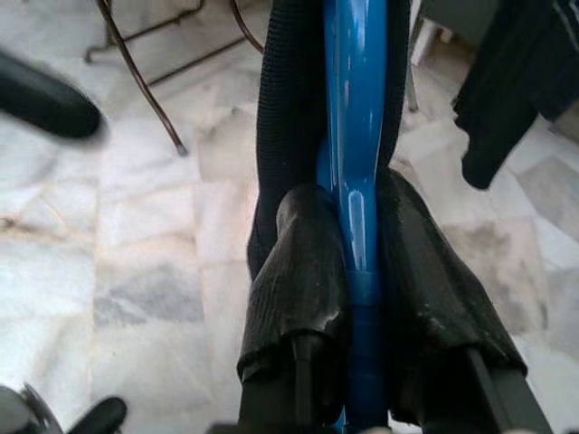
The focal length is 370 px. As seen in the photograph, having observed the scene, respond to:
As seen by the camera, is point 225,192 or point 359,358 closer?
point 359,358

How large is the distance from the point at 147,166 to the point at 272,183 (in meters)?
1.043

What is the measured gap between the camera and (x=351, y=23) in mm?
65

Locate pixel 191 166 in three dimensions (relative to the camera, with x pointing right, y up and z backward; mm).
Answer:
(-290, 133, -1076)

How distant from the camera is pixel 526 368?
2.59 inches

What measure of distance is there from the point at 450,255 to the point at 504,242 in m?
1.094

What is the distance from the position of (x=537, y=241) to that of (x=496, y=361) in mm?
1149

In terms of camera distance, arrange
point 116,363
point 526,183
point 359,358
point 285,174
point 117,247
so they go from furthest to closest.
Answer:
point 526,183 > point 117,247 > point 116,363 > point 285,174 > point 359,358

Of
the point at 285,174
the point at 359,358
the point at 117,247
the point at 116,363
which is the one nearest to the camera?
the point at 359,358

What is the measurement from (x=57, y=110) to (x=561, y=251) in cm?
120.3

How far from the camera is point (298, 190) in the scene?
79mm

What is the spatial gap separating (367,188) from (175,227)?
0.935 metres

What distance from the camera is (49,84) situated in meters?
0.142

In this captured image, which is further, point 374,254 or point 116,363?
point 116,363

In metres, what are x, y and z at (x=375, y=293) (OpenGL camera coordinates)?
(0.016, -0.015, -0.065)

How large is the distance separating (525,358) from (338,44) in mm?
996

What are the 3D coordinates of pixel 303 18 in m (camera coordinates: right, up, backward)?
(0.003, 0.045, -0.084)

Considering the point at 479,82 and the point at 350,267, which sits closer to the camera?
the point at 350,267

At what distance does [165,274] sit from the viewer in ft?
2.879

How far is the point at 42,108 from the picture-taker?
0.140 meters

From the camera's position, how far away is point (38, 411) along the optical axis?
1.389ft

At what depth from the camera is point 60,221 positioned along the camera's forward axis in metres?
0.942

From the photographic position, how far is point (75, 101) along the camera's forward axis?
145 millimetres
